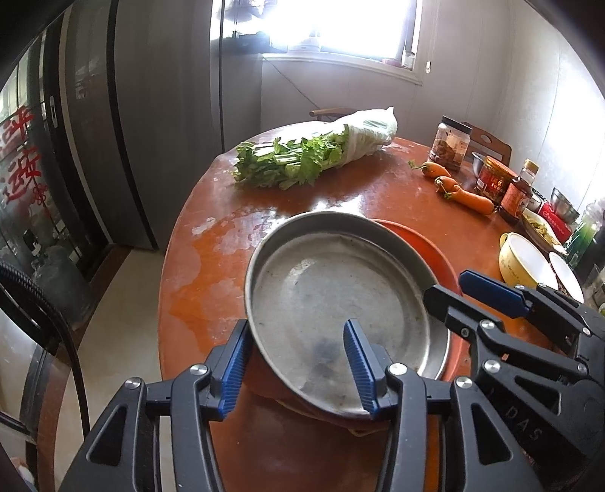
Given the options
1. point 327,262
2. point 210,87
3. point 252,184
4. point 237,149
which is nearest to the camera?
point 327,262

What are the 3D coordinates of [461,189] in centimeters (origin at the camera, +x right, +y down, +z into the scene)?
(29.9, -14.0, 33.9)

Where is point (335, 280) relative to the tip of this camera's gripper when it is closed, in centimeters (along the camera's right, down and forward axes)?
(2.4, -2.4, 2.6)

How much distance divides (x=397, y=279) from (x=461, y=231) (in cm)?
22.1

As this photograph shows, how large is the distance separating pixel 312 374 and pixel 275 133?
0.537m

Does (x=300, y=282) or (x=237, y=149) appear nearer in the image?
(x=300, y=282)

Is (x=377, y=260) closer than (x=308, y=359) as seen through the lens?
No

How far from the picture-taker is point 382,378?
73 mm

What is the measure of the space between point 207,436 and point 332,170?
38.5 cm

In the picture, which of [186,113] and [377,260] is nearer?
[377,260]

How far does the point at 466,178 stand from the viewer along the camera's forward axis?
1.576 feet

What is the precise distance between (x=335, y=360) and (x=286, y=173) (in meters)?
0.229

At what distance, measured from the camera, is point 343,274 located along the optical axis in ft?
0.525

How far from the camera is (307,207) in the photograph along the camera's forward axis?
0.277 metres

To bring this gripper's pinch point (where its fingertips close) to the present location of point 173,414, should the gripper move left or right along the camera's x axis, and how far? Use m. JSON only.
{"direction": "left", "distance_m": 0.038}

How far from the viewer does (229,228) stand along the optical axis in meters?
0.239

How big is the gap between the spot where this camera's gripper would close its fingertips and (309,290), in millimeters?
26

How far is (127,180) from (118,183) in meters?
0.078

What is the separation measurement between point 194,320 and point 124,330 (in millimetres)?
1070

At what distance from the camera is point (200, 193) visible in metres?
0.283

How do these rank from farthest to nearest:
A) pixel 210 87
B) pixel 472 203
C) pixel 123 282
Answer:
pixel 123 282 → pixel 210 87 → pixel 472 203

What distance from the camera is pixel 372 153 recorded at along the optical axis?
44.4 cm

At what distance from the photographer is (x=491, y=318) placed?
0.277 ft

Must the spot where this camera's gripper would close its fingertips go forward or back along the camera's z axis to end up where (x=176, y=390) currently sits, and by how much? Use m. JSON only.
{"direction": "back", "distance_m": 0.068}

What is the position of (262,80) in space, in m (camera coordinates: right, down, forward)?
(-0.216, -1.045, 0.995)

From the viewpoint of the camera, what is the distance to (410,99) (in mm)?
1002

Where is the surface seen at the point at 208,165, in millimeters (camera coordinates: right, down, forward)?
(-348, -376, 771)
